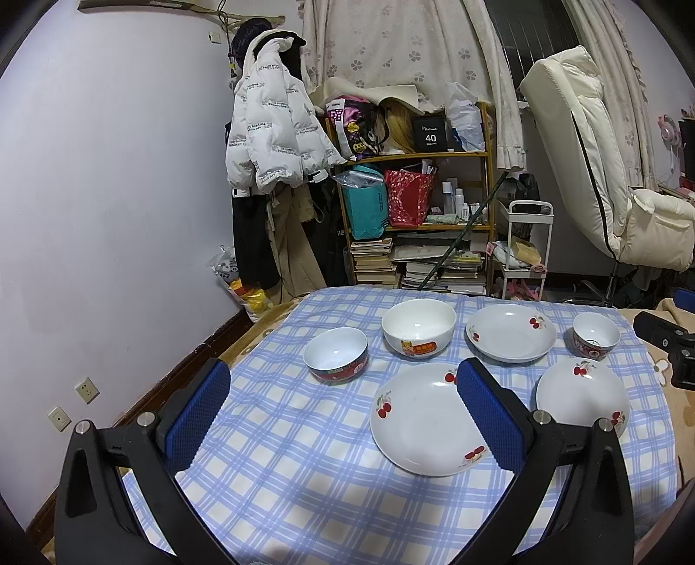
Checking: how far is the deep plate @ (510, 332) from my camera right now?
45.4cm

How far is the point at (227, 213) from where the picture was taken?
126.5cm

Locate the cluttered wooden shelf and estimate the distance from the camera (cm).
(417, 217), 111.8cm

